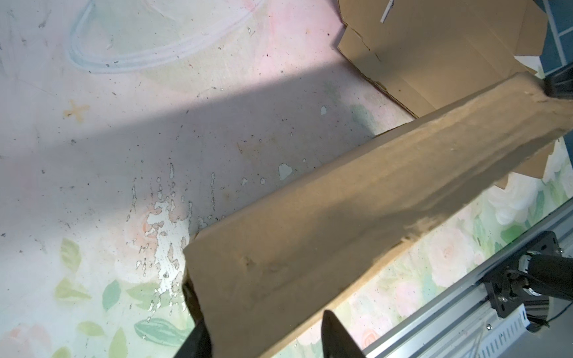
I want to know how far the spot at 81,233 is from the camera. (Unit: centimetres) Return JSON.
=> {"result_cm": 20.2}
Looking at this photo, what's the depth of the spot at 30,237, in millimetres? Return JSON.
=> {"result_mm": 187}
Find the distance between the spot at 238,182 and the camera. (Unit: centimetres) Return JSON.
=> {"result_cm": 26.6}
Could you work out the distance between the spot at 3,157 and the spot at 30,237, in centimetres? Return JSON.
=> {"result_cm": 7.5}
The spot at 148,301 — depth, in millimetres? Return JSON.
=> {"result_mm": 215}
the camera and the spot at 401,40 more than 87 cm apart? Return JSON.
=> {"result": false}
